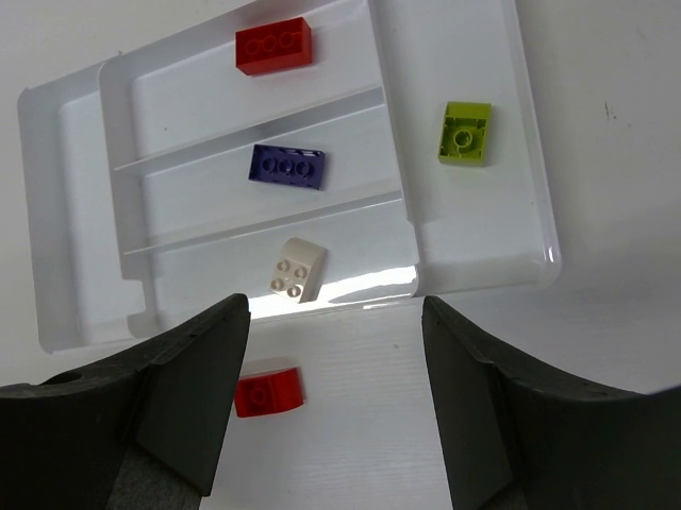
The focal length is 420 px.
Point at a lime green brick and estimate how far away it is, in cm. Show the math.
Position in the image: (466, 119)
Edges: (460, 164), (468, 103)
Span in pixels = √((468 − 460)² + (164 − 103)²) = 62 px
Physical span ≈ 4.5 cm
Depth = focal length × physical span / span in pixels = 420 × 4.5 / 62 = 30.5 cm
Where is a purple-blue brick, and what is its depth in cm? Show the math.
Position in the image: (280, 165)
Edges: (284, 183), (289, 148)
Span in pixels = √((289 − 284)² + (183 − 148)²) = 35 px
Physical span ≈ 3.1 cm
Depth = focal length × physical span / span in pixels = 420 × 3.1 / 35 = 37.2 cm
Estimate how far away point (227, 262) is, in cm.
37.9
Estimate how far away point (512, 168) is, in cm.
31.0
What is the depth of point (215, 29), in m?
0.373
